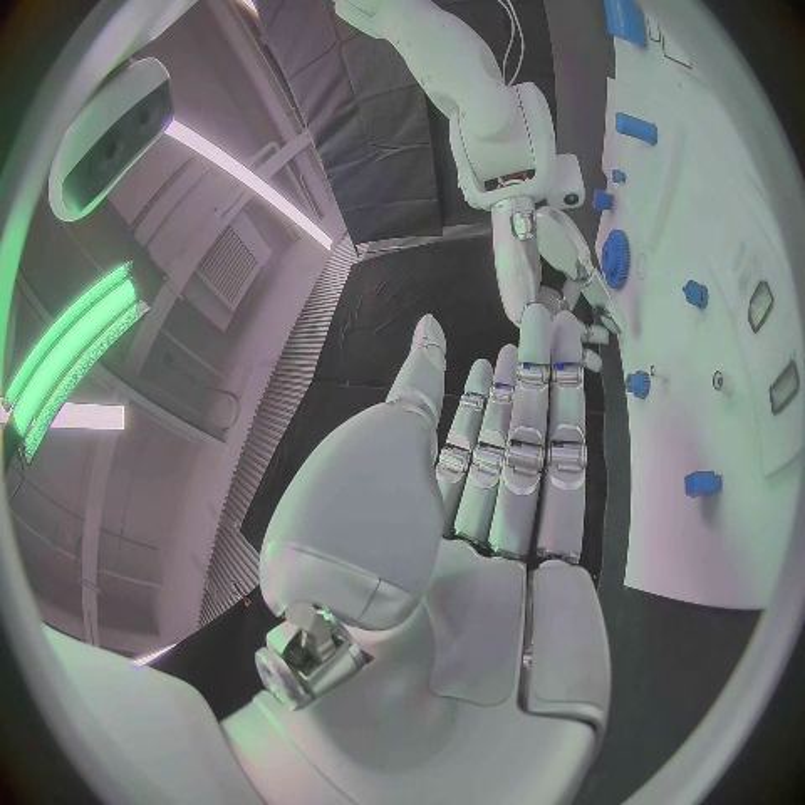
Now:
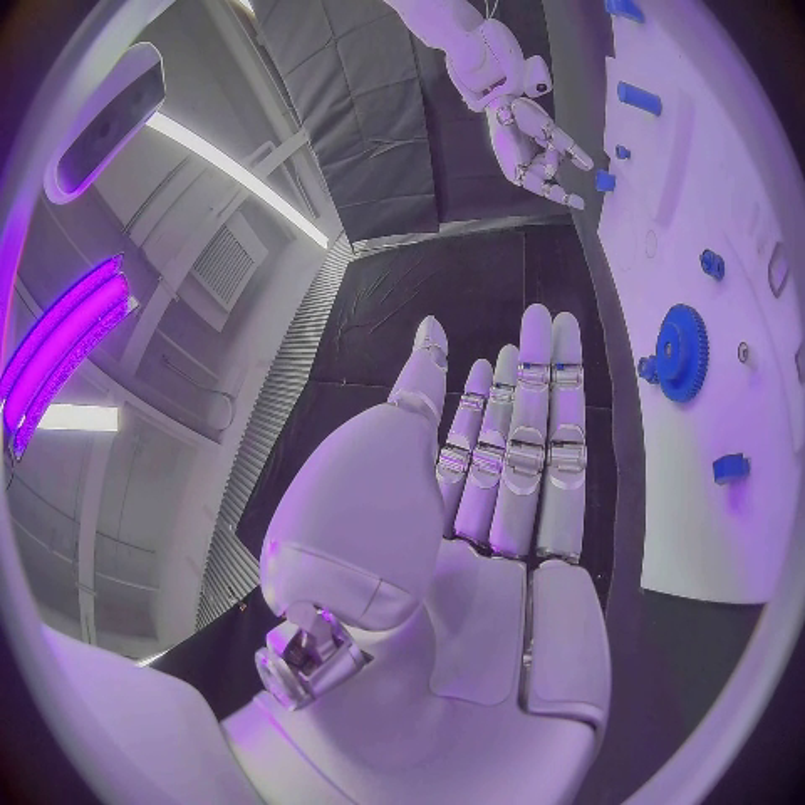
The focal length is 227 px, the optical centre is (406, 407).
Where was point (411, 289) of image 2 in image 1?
[414, 292]
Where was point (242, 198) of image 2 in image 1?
[246, 199]
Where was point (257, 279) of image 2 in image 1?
[261, 279]
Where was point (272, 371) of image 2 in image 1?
[276, 371]
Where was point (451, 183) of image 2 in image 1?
[454, 187]
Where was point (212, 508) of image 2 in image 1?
[216, 506]
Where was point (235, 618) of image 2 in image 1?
[240, 613]
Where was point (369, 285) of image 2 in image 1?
[373, 288]
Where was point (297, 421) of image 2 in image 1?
[302, 421]
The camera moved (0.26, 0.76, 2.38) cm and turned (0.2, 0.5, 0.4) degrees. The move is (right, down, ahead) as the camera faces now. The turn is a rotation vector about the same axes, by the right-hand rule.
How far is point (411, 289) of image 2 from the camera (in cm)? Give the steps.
Match in image 1: (414, 292)
Lens distortion: too large to triangulate
Depth ≈ 110.1 cm
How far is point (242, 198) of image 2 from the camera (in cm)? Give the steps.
Match in image 1: (246, 199)
Lens distortion: too large to triangulate
Depth ≈ 129.3 cm
